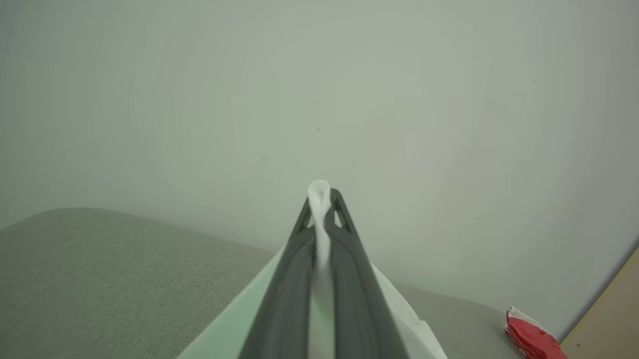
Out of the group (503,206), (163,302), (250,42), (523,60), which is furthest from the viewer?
(503,206)

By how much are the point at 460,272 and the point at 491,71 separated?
577 mm

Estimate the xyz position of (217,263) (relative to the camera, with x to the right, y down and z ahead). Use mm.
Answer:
(-142, 130, 347)

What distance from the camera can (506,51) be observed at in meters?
0.555

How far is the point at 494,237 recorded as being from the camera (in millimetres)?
727

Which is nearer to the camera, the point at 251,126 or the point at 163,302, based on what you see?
the point at 163,302

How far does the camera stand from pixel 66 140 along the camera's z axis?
0.445m

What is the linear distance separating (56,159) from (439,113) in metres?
0.812

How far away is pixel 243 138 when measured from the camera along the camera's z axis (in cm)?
50.8

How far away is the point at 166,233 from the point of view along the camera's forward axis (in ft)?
1.216

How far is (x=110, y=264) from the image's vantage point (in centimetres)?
27.3

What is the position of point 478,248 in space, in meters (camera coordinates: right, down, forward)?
(0.487, 0.231, 0.726)

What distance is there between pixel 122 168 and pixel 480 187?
86.2cm

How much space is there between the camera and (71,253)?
0.267m

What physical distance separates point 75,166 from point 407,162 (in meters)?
0.705

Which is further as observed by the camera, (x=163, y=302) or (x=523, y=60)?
(x=523, y=60)

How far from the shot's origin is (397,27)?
1.644ft

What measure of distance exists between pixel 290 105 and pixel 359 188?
25.1 cm

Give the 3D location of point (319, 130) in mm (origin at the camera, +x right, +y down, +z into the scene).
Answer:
(5, -91, 534)

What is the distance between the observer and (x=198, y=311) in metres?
0.262

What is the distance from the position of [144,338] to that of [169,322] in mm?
26

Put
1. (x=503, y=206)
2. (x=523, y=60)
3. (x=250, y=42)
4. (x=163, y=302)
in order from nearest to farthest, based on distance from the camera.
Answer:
1. (x=163, y=302)
2. (x=250, y=42)
3. (x=523, y=60)
4. (x=503, y=206)

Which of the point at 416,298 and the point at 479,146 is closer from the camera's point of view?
the point at 416,298
